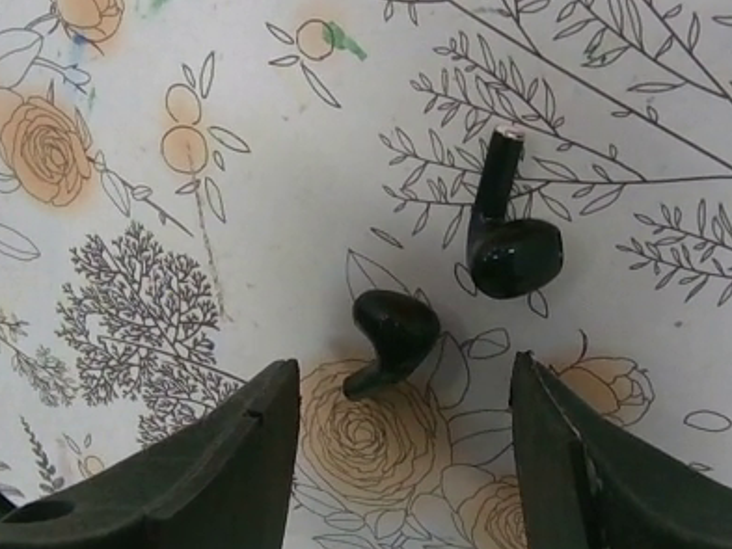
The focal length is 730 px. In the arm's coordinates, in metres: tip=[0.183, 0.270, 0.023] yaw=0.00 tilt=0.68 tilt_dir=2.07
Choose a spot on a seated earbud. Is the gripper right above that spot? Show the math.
Seated earbud: at (397, 322)
Spot straight below the gripper: (413, 369)
Error right in the picture: about -0.003 m
Error up in the picture: about 0.010 m
Picture right, in the arm's axes = (cos(yaw), sin(yaw)) = (cos(0.00), sin(0.00)) = (1.000, 0.000)
Picture up, in the arm's axes = (-sin(yaw), cos(yaw)) = (0.000, 1.000)
Move = error right * picture right + error up * picture up = -0.003 * (1.000, 0.000) + 0.010 * (0.000, 1.000) = (-0.003, 0.010) m
Goal = tip + move = (0.183, 0.270) + (-0.003, 0.010) = (0.180, 0.280) m
Distance to move = sqrt((-0.003)^2 + 0.010^2) = 0.010 m
Lined up (within 0.02 m)? 0.010 < 0.02, so yes
